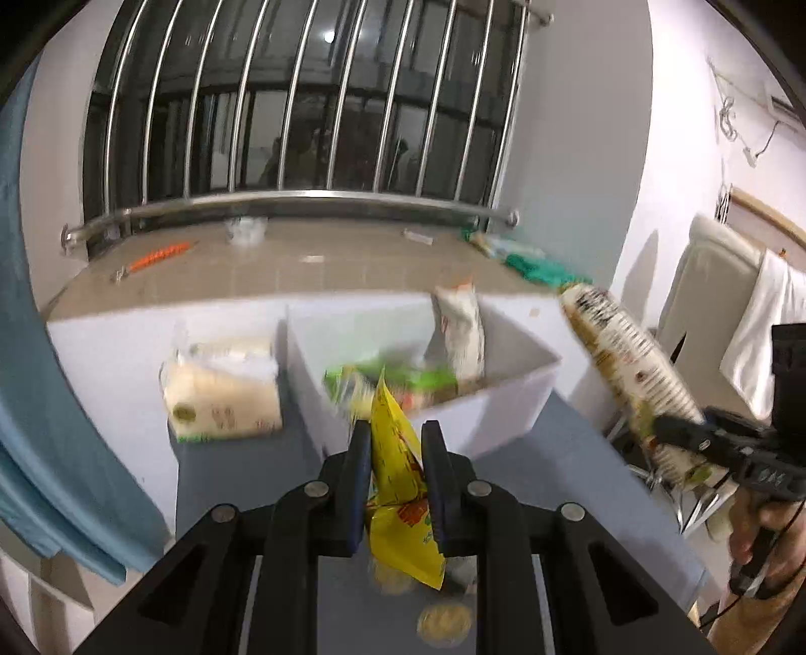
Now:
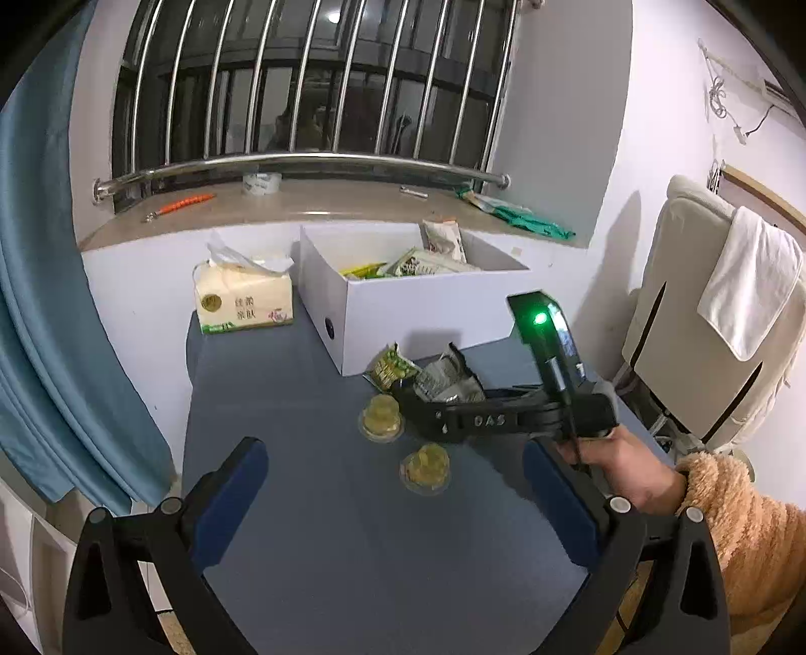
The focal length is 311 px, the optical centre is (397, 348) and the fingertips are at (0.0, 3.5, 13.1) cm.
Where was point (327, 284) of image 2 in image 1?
[319, 402]
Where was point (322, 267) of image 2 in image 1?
[312, 382]
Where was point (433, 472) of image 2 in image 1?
[454, 630]
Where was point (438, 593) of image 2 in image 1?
out of view
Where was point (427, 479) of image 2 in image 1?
[446, 635]
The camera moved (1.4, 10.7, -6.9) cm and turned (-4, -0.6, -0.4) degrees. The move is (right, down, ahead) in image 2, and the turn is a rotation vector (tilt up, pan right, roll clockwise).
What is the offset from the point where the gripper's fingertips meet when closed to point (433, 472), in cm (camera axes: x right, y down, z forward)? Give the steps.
Same point in image 1: (454, 630)
Lens distortion: too large to triangulate
Depth by eye ≈ 25.6 cm
Right of the camera ≈ 3.2 cm
Down from the camera ≈ 10.8 cm
From the fingertips = (right, down, depth) − fingertips = (3.2, 10.8, 25.6) − (0.0, 3.5, 13.1) = (3.2, 7.3, 12.5) cm
Between the fingers? no
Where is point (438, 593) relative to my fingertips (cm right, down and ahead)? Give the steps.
Same point in image 1: out of view, so can't triangulate
Depth by eye ≈ 17.7 cm
Right of the camera ≈ 3.0 cm
Down from the camera ≈ 18.2 cm
From the fingertips = (right, down, depth) − fingertips = (3.0, 18.2, 17.7) − (0.0, 3.5, 13.1) = (3.0, 14.7, 4.6) cm
Between the fingers? no
